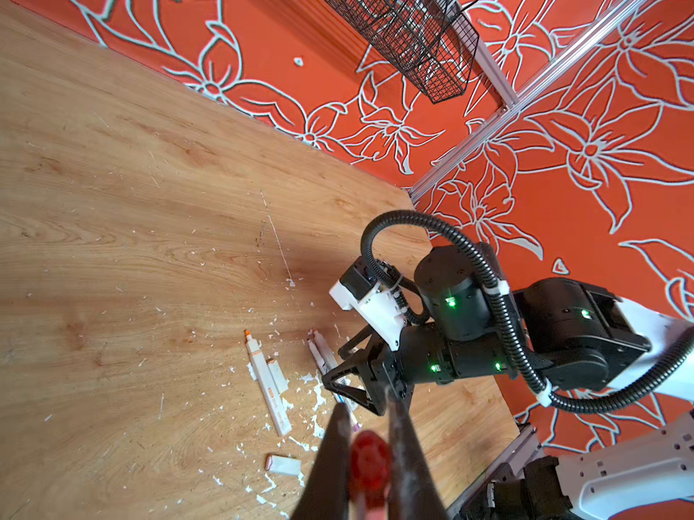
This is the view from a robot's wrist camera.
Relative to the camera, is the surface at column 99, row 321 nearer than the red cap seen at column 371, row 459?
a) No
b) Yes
a) No
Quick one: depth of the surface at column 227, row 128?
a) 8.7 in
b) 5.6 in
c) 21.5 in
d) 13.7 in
c) 21.5 in
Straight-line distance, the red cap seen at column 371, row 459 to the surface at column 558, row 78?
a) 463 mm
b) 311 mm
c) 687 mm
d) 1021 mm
d) 1021 mm
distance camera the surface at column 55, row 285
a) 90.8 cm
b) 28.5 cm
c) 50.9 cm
b) 28.5 cm
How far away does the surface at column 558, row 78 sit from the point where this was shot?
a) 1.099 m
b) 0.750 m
b) 0.750 m
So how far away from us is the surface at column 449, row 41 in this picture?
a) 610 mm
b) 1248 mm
a) 610 mm
